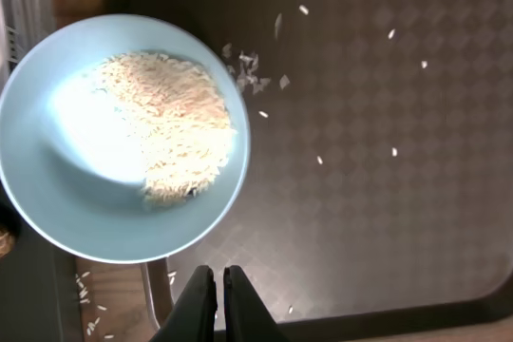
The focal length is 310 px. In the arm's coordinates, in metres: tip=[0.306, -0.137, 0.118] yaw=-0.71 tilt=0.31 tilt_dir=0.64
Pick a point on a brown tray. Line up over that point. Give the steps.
Brown tray: at (370, 237)
Spot straight below the gripper: (207, 209)
Error right in the image ≈ 0.122 m
Error up in the image ≈ -0.034 m
Image right, in the arm's axes = (cos(yaw), sin(yaw)) = (cos(-0.71), sin(-0.71)) = (0.758, -0.652)
Image up, in the arm's axes = (-sin(yaw), cos(yaw)) = (0.652, 0.758)
Move = error right × image right + error up × image up = 0.122 × (0.758, -0.652) + (-0.034) × (0.652, 0.758) = (0.070, -0.105) m
New position = tip + move = (0.306, -0.137) + (0.070, -0.105) = (0.376, -0.242) m
Length of the move = √(0.070² + (-0.105)²) = 0.126 m
Lined up to begin with (within 0.02 m)? 0.126 ≥ 0.02, so no
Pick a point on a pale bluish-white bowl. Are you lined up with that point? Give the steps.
Pale bluish-white bowl: at (85, 210)
Spot straight below the gripper: (207, 209)
Error right in the image ≈ -0.070 m
Error up in the image ≈ 0.000 m
Image right, in the arm's axes = (cos(yaw), sin(yaw)) = (cos(-0.71), sin(-0.71)) = (0.758, -0.652)
Image up, in the arm's axes = (-sin(yaw), cos(yaw)) = (0.652, 0.758)
Move = error right × image right + error up × image up = -0.070 × (0.758, -0.652) + 0.000 × (0.652, 0.758) = (-0.053, 0.046) m
New position = tip + move = (0.306, -0.137) + (-0.053, 0.046) = (0.253, -0.091) m
Length of the move = √((-0.053)² + 0.046²) = 0.070 m
Lined up (within 0.02 m)? 0.070 ≥ 0.02, so no
